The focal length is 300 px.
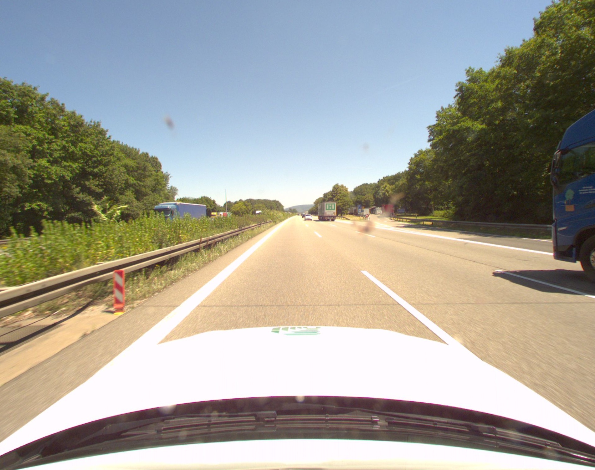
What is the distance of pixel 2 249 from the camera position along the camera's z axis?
5.36m

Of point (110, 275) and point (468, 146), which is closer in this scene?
point (110, 275)

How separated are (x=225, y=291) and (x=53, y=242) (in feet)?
11.0

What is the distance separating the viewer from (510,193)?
30400mm

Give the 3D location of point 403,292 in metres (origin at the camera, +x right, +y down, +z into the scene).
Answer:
(2.01, 1.06, 5.95)

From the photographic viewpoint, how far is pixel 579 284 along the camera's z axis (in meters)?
6.44

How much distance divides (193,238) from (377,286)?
6.79 meters

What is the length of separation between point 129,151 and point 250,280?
69.5m

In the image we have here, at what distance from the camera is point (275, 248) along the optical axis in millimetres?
13571

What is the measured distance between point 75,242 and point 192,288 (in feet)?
7.82

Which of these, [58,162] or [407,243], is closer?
[407,243]

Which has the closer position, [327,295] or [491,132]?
[327,295]

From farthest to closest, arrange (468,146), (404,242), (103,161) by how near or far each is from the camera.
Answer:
(103,161)
(468,146)
(404,242)

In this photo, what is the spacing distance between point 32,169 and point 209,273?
140 feet

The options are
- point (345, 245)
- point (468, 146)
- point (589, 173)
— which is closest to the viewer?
point (589, 173)

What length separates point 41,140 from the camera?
120 feet

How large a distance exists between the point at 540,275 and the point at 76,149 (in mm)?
50528

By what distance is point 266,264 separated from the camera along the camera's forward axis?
9.30 meters

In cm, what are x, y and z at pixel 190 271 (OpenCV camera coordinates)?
(-286, 95, 813)

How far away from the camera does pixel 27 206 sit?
35678 millimetres

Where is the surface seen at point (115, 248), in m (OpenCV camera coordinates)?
(-3.89, 0.27, 6.46)

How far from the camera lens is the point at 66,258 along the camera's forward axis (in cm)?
545

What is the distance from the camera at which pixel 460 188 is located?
96.1 ft
